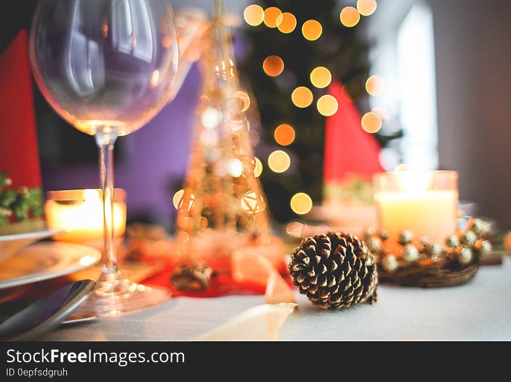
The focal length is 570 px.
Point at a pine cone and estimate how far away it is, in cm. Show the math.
Pixel: (334, 270)
Endpoints: (291, 257), (376, 283)
Size in the image = √((376 − 291)² + (283 − 257)²) = 89 px
Physical size ≈ 5.5 cm
Depth = focal length × physical size ÷ size in the image = 570 × 5.5 ÷ 89 = 35.2 cm
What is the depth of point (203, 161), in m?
0.518
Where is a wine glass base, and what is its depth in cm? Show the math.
Pixel: (121, 297)
Endpoints: (80, 306), (168, 292)
Size in the image = √((168 − 80)² + (306 − 292)²) = 89 px
Physical size ≈ 6.0 cm
Depth = focal length × physical size ÷ size in the image = 570 × 6.0 ÷ 89 = 38.4 cm
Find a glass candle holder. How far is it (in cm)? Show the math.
Pixel: (417, 203)
Endpoints: (374, 197), (457, 208)
Size in the image = √((457 − 374)² + (208 − 197)²) = 84 px
Physical size ≈ 6.8 cm
Depth = focal length × physical size ÷ size in the image = 570 × 6.8 ÷ 84 = 46.1 cm
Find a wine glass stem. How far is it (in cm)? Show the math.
Pixel: (107, 197)
Endpoints: (105, 132), (109, 274)
Size in the image = √((109 − 105)² + (274 − 132)²) = 142 px
Physical size ≈ 9.7 cm
Depth = focal length × physical size ÷ size in the image = 570 × 9.7 ÷ 142 = 38.9 cm
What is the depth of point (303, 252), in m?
0.361
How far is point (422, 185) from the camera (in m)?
0.472
